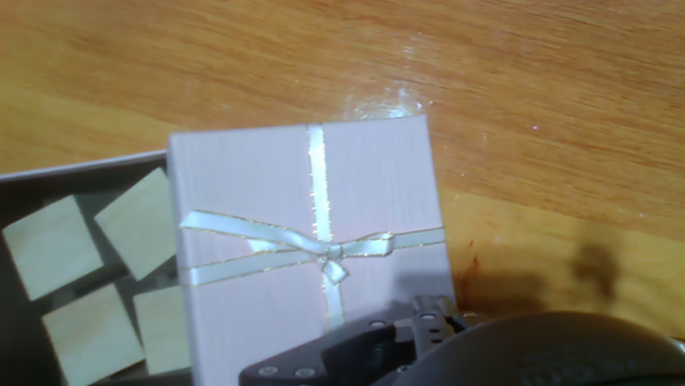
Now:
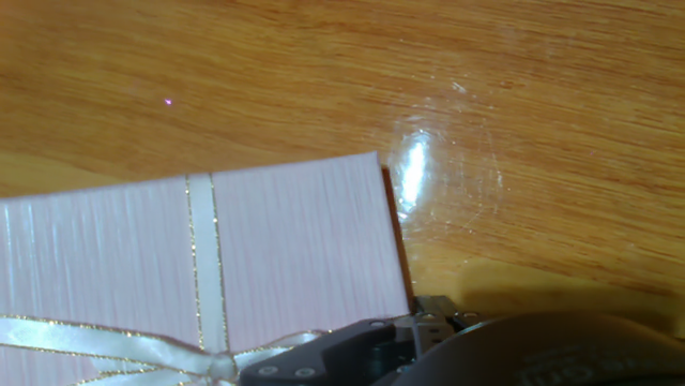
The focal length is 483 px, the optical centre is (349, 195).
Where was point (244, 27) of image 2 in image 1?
[298, 14]
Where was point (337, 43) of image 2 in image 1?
[371, 32]
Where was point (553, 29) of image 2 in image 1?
[527, 33]
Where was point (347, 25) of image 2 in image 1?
[378, 19]
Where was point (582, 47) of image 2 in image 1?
[546, 47]
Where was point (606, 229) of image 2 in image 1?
[554, 175]
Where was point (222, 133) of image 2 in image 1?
[279, 97]
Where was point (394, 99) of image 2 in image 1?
[412, 77]
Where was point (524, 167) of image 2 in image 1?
[502, 130]
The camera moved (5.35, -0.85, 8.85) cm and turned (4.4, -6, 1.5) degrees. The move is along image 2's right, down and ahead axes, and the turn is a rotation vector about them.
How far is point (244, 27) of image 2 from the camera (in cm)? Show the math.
Same point in image 1: (298, 14)
Lens distortion: small
Corrected for the turn = (298, 14) rotated by (-4.4, 6, -1.5) degrees = (345, 57)
Shift in x = 345 - 244 = 101 px
Pixels from centre = 345 - 349 = -4 px
Depth = (focal length * move right - pixels from centre * move ahead) / shift = (483 * 5.35 - (-4) * 8.85) / 101 = (2584.05 - (-35.4)) / 101 = 2619.45 / 101 = 25.9 cm
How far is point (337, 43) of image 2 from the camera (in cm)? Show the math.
Same point in image 1: (371, 32)
Lens distortion: small
Corrected for the turn = (371, 32) rotated by (-4.4, 6, -1.5) degrees = (417, 70)
Shift in x = 417 - 337 = 80 px
Pixels from centre = 417 - 349 = 68 px
Depth = (focal length * move right - pixels from centre * move ahead) / shift = (483 * 5.35 - 68 * 8.85) / 80 = (2584.05 - 601.8) / 80 = 1982.25 / 80 = 24.8 cm
